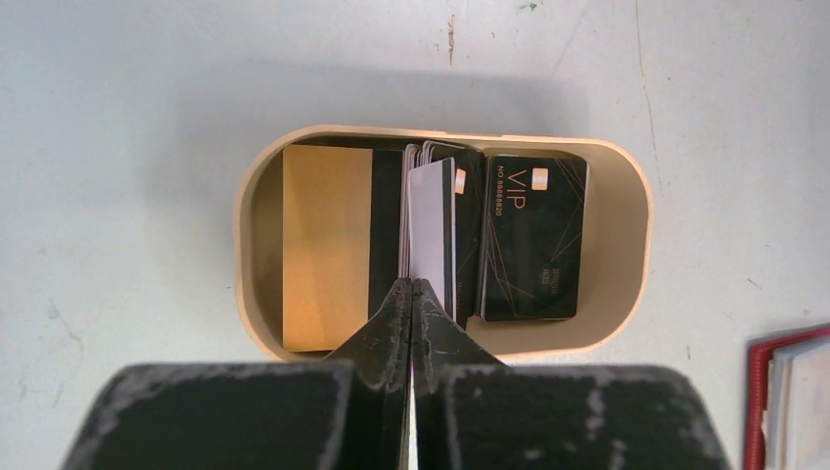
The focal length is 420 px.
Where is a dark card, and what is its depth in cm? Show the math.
Pixel: (534, 208)
Opposite edges: (528, 319), (537, 157)
Size in the image = sqrt((537 - 528)**2 + (319 - 157)**2) = 162 px
Actual size ~ 8.4 cm
Depth = focal length * actual size / size in the image = 420 * 8.4 / 162 = 21.8 cm
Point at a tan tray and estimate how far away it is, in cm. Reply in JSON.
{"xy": [618, 200], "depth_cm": 21.5}
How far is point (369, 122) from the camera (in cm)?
20.6
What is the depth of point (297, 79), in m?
0.195
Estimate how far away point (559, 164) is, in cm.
21.5
